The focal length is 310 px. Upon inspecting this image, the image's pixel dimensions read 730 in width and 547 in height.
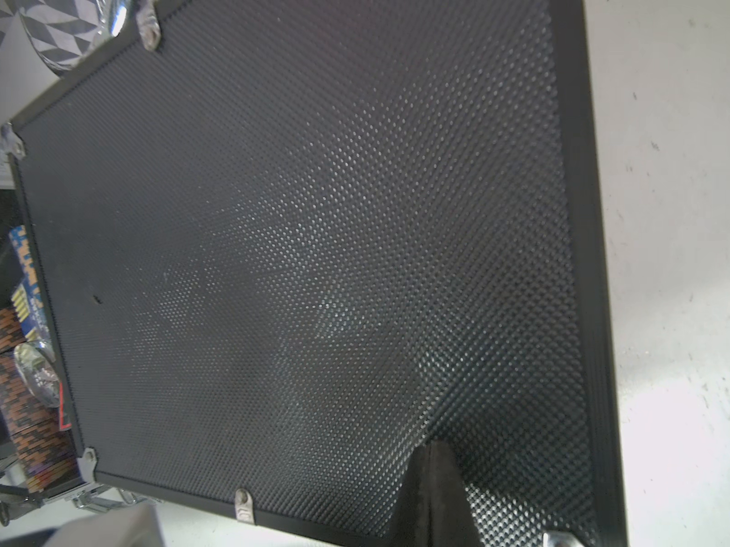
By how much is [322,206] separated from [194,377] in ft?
0.334

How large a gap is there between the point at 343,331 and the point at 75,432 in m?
0.207

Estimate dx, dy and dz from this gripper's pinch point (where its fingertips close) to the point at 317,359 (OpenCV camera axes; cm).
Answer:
(-3.2, -2.3, 2.1)

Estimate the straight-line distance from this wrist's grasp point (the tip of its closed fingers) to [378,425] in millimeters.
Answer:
16

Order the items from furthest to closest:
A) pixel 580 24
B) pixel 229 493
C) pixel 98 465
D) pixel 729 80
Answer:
pixel 98 465
pixel 229 493
pixel 729 80
pixel 580 24

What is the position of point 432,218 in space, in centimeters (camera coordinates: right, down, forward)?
(2.0, -1.5, 8.7)

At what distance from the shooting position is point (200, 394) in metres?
0.149

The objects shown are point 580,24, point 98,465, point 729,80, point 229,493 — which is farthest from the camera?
point 98,465

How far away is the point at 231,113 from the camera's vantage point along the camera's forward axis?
11.8 centimetres

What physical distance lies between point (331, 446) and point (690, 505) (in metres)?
0.145

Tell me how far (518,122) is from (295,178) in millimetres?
70

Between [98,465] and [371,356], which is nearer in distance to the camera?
[371,356]

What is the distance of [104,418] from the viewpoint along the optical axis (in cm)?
19.0

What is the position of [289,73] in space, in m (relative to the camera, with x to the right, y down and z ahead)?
(-0.024, -0.060, 0.103)

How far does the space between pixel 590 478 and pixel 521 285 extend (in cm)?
5.0

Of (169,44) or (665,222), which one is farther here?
(169,44)

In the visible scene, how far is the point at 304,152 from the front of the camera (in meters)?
0.105

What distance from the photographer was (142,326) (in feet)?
0.533

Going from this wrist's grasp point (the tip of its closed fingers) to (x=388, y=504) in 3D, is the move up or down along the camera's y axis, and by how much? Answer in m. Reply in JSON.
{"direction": "down", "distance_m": 0.023}

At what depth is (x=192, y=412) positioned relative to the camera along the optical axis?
6.03 inches

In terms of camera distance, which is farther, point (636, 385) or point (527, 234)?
point (636, 385)

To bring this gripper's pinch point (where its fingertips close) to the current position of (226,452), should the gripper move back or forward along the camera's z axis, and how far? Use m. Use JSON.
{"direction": "forward", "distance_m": 0.052}

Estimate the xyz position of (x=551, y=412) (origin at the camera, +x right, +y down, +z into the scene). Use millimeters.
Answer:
(50, 34, 76)

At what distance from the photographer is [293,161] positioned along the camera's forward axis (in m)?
0.107

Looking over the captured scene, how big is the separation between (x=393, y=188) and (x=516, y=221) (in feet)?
0.118

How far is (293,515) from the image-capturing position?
0.428 ft

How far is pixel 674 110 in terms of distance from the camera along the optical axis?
0.329 ft
